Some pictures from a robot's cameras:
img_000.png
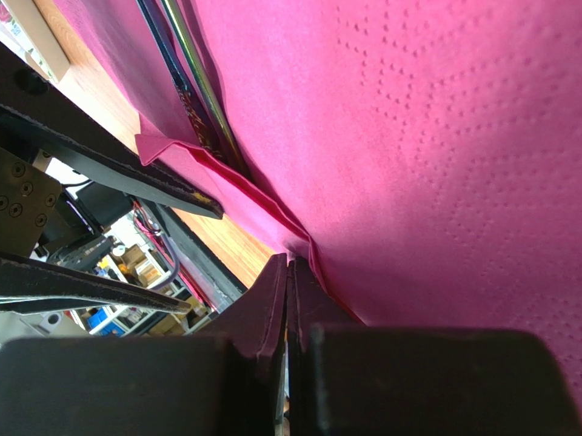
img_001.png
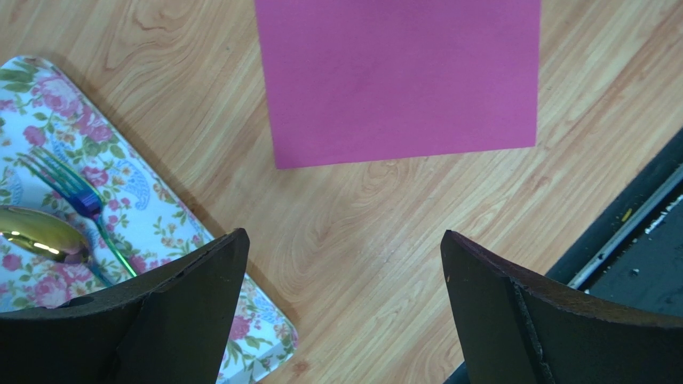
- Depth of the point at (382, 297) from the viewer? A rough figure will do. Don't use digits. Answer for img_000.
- One hundred eleven millimetres
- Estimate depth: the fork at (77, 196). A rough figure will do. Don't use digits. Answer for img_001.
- Two hundred sixty-four millimetres
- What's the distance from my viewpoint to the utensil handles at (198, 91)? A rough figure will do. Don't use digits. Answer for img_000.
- One hundred fifteen millimetres
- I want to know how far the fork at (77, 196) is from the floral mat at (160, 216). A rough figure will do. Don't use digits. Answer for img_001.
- Sixty-three millimetres
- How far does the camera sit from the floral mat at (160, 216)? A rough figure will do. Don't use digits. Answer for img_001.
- Two hundred seventy-three millimetres
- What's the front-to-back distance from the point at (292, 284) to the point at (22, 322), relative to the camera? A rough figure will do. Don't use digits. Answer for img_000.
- Eight hundred sixteen millimetres
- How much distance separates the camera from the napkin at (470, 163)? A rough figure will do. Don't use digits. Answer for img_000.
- Fifty-six millimetres
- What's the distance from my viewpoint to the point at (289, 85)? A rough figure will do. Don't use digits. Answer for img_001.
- Two hundred fifty-five millimetres
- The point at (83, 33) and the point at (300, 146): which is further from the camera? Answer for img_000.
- The point at (83, 33)
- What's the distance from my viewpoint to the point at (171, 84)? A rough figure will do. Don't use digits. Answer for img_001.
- Two hundred fifty-four millimetres
